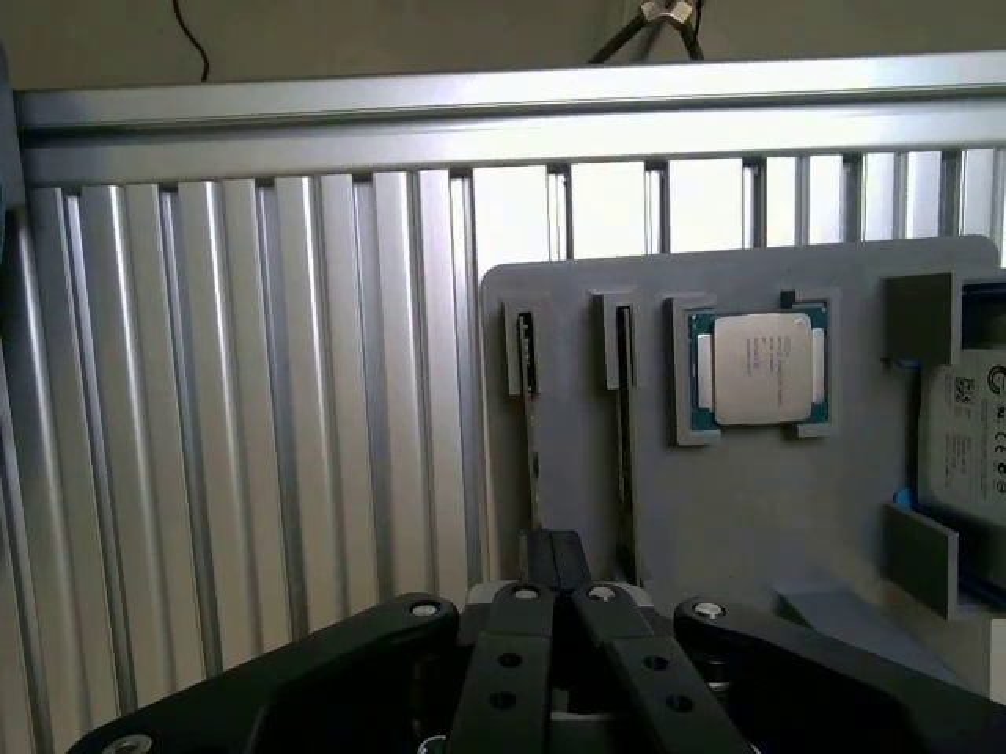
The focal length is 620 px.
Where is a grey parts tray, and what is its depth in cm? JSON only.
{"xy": [734, 503], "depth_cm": 25.7}
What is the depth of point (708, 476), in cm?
25.6
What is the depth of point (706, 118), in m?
0.251
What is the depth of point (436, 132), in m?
0.252
